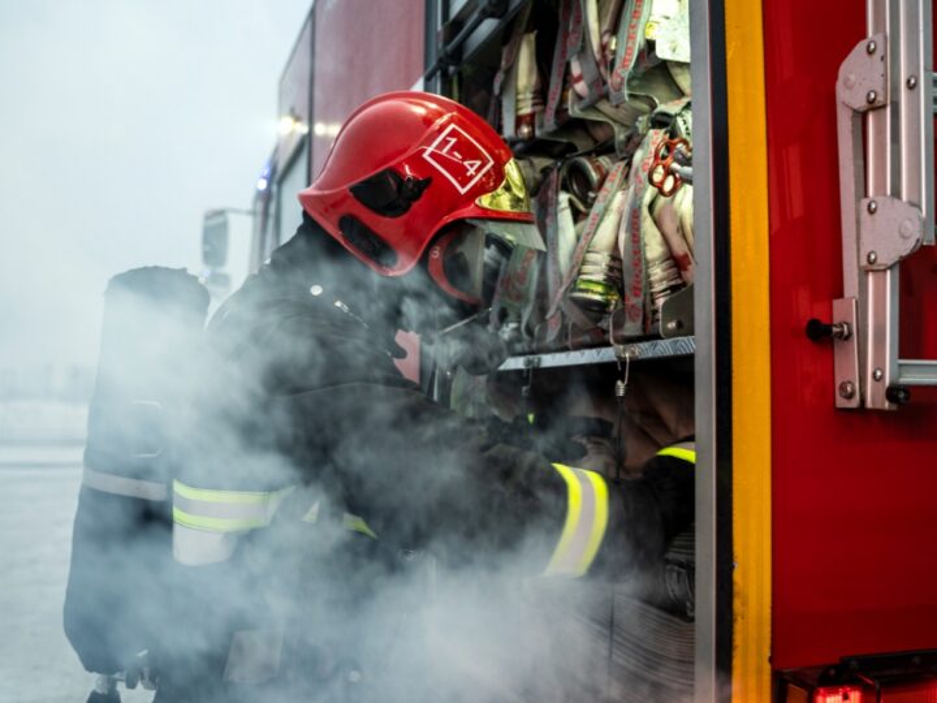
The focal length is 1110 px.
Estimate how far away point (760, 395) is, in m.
1.128
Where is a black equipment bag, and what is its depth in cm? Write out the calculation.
Pixel: (130, 466)
Edge pixels: (107, 673), (158, 267)
Size in pixels = sqrt((158 - 107)**2 + (673 - 267)**2) = 409 px
Real size ~ 56.9 cm
Distance from the camera = focal length * real size / size in pixels = 1110 * 56.9 / 409 = 154.4 cm
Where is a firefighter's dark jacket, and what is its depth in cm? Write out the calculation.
Pixel: (387, 428)
Edge pixels: (211, 335), (648, 561)
Size in pixels = sqrt((648 - 211)**2 + (561 - 335)**2) = 492 px
Real size ~ 58.2 cm
Distance from the camera = focal length * real size / size in pixels = 1110 * 58.2 / 492 = 131.3 cm
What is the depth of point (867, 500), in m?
1.158
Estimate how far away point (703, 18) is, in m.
1.172
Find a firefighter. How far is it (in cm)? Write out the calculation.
Pixel: (358, 405)
Edge pixels: (322, 665), (441, 98)
Size in pixels = sqrt((441 - 322)**2 + (665 - 98)**2) = 579 px
Real size ~ 71.1 cm
Distance from the camera = focal length * real size / size in pixels = 1110 * 71.1 / 579 = 136.3 cm
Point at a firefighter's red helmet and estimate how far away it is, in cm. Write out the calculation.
Pixel: (414, 179)
Edge pixels: (299, 194), (518, 168)
Size in pixels = sqrt((518 - 299)**2 + (194 - 168)**2) = 221 px
Real size ~ 31.3 cm
Distance from the camera = focal length * real size / size in pixels = 1110 * 31.3 / 221 = 157.2 cm
